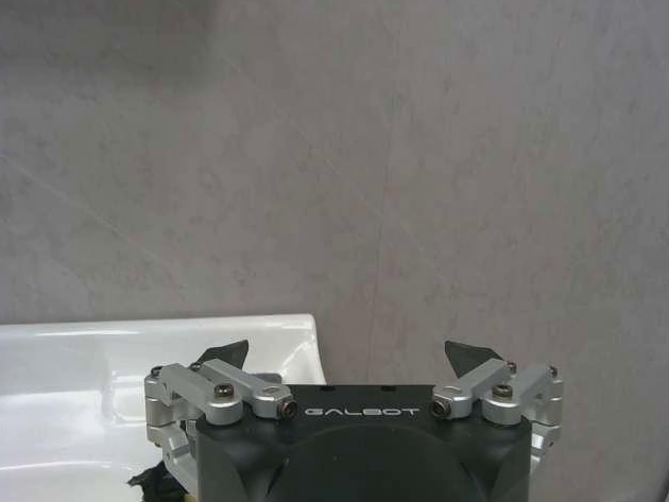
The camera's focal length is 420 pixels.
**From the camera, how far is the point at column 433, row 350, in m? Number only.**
0.538

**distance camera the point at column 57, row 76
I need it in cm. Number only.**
34.5

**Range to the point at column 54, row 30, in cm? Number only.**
33.4

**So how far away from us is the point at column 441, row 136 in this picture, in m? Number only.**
0.442

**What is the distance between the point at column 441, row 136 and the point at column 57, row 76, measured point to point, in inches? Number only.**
14.5

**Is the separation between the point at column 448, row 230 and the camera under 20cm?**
no

